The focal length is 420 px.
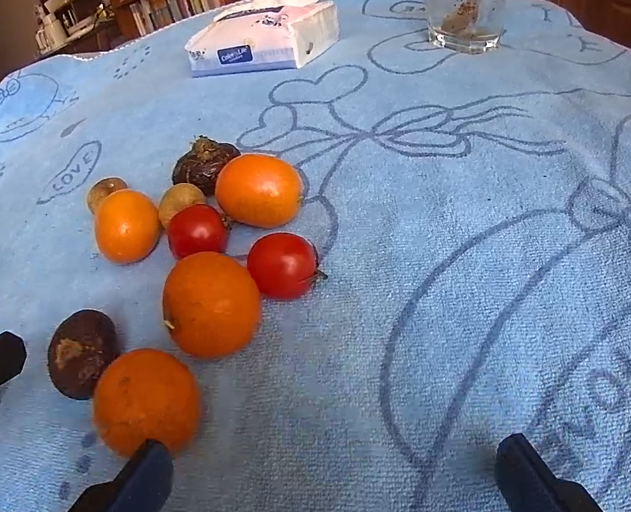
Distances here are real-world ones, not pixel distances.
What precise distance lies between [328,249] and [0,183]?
1.342ft

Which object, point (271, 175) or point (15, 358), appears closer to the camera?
point (15, 358)

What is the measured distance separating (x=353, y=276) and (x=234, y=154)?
4.27 inches

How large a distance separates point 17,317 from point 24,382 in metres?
0.058

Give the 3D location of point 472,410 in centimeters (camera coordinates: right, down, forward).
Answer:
(5.1, 4.9, 12.0)

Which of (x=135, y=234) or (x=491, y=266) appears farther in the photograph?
(x=135, y=234)

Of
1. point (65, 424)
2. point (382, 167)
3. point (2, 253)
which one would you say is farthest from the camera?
point (2, 253)

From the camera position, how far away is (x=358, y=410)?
0.129 m

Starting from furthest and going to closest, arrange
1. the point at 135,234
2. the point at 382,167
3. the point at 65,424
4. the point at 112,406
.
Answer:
1. the point at 382,167
2. the point at 135,234
3. the point at 65,424
4. the point at 112,406

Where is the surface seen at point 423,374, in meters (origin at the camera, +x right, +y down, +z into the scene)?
(0.037, 0.040, 0.133)

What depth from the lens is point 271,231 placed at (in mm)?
198

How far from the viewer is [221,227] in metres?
0.188

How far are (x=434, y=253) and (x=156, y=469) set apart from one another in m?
0.132

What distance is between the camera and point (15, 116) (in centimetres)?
44.4

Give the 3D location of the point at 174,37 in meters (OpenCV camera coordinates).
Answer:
(-0.194, -0.311, 0.497)

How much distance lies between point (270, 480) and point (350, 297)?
0.253 ft

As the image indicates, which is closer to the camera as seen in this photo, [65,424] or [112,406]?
[112,406]

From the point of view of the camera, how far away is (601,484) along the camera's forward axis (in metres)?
0.090

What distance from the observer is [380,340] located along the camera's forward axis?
5.77 inches

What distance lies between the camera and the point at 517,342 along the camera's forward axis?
0.133m

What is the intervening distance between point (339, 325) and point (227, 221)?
0.260 ft

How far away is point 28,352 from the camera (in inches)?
7.12

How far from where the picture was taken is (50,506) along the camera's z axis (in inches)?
4.57
